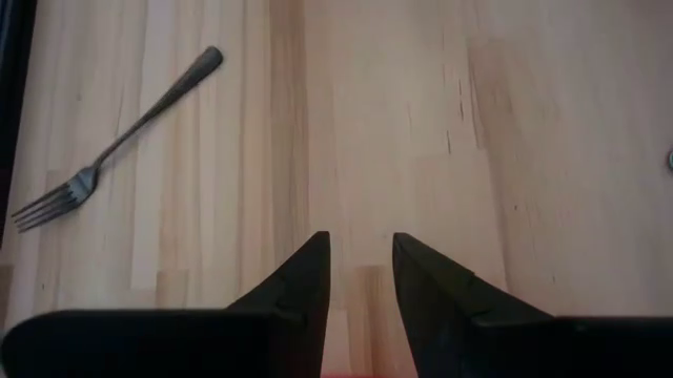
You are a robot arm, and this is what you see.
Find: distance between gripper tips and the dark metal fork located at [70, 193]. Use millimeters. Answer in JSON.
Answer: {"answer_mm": 280}
